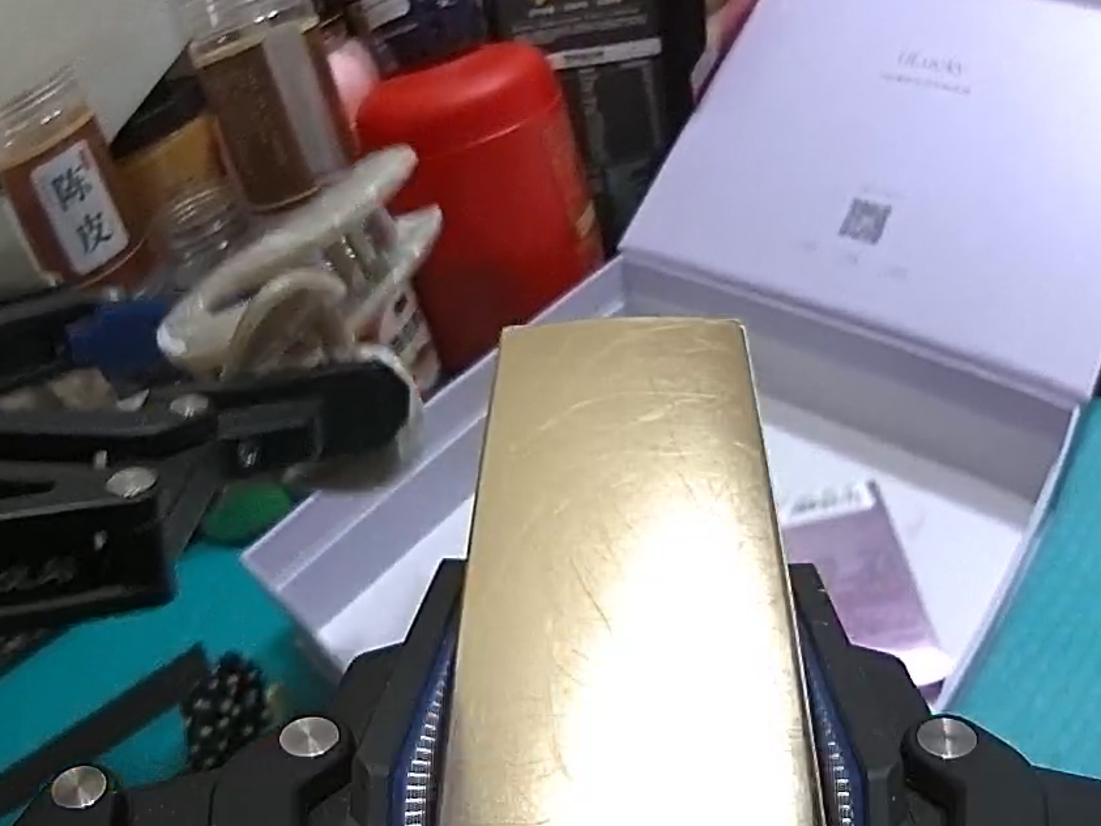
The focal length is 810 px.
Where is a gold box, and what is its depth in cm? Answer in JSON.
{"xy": [627, 746], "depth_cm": 8.6}
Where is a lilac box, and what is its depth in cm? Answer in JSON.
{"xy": [909, 174], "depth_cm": 31.9}
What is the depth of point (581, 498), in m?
0.114
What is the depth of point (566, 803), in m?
0.081
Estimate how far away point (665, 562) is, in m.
0.106
